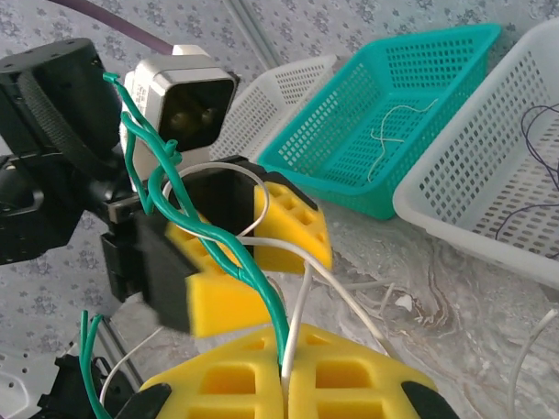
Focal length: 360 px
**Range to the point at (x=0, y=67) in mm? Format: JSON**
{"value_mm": 195}

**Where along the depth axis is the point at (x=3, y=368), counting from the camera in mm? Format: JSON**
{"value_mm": 404}

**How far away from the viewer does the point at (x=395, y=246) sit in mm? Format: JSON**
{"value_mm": 481}

